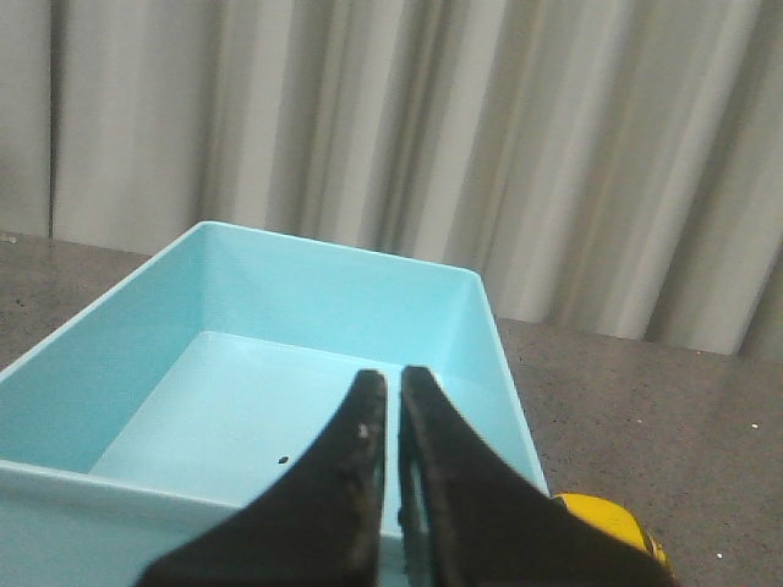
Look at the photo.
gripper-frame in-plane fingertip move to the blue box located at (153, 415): left 15.9 cm, down 16.7 cm
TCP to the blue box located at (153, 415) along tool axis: 25.8 cm
